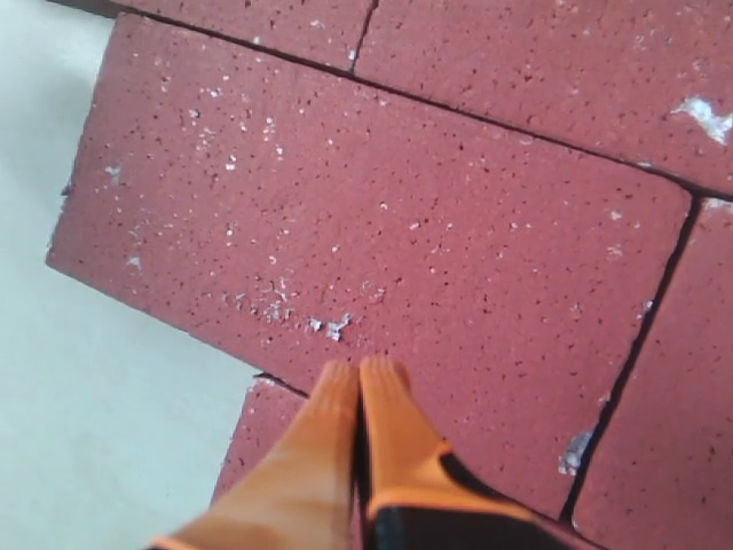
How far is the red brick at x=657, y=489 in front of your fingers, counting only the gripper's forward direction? about 4.1 centimeters
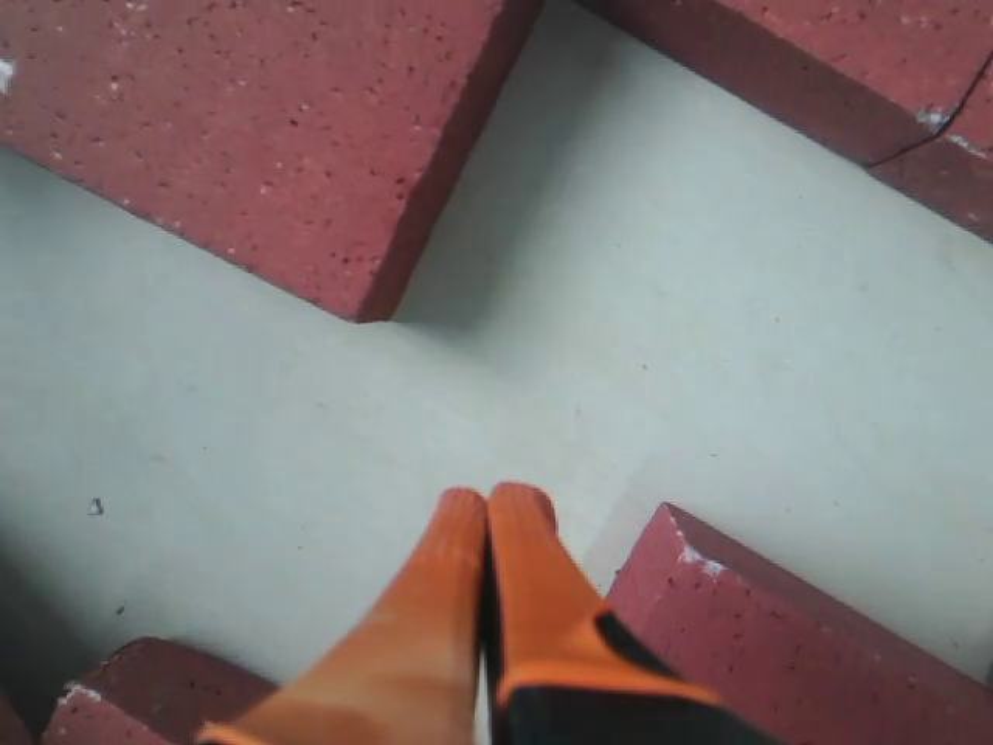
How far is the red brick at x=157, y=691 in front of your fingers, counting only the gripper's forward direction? about 7.8 centimeters
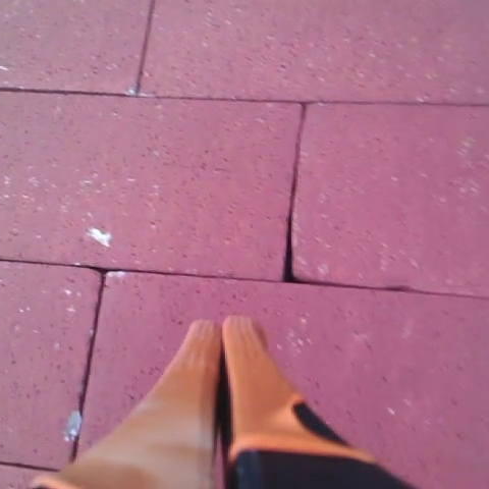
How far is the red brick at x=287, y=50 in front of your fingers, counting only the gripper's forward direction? about 24.7 centimeters
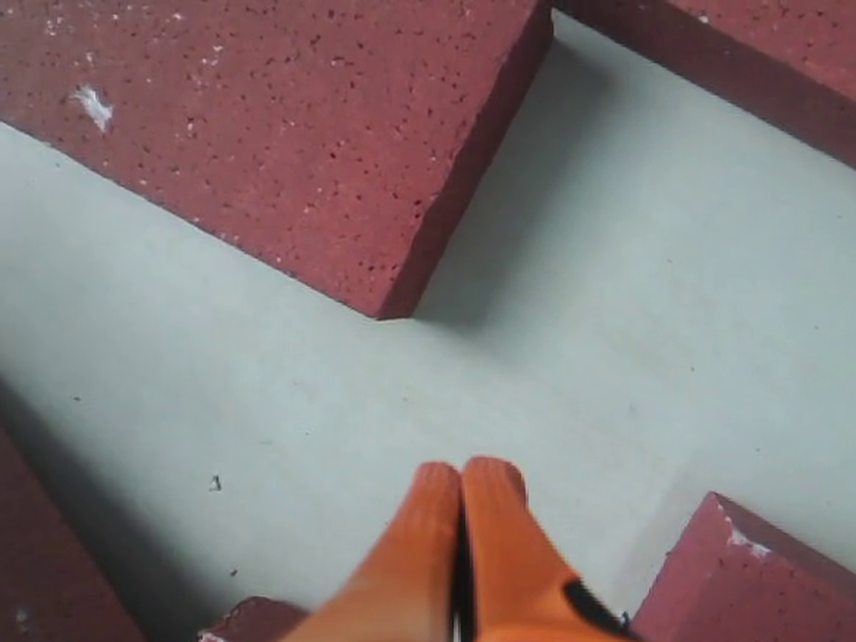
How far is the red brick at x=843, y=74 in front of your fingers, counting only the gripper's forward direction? about 11.3 centimeters
